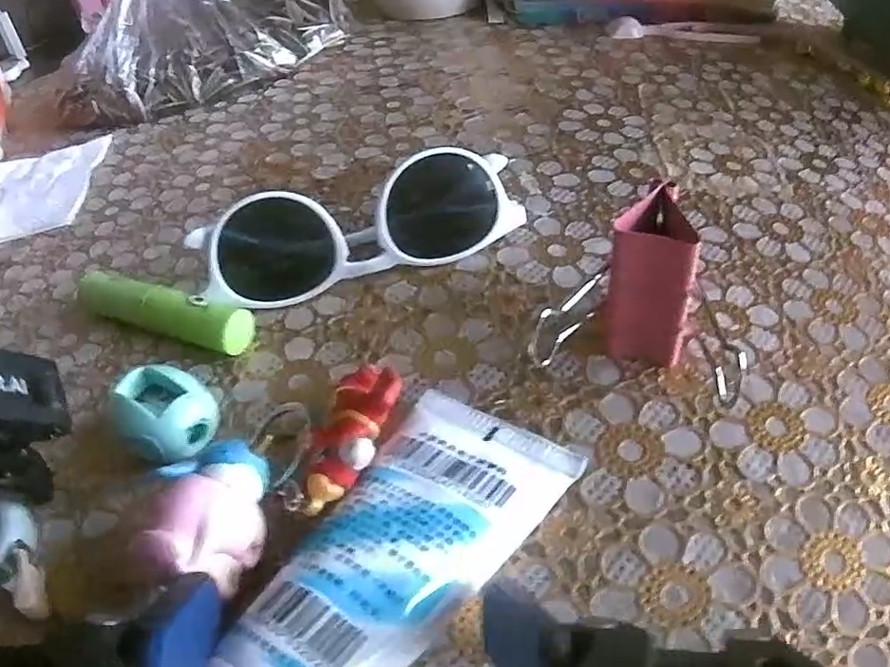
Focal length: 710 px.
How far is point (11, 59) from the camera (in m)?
1.454
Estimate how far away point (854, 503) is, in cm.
16.6
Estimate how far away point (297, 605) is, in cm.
15.0
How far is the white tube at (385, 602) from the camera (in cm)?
16.3
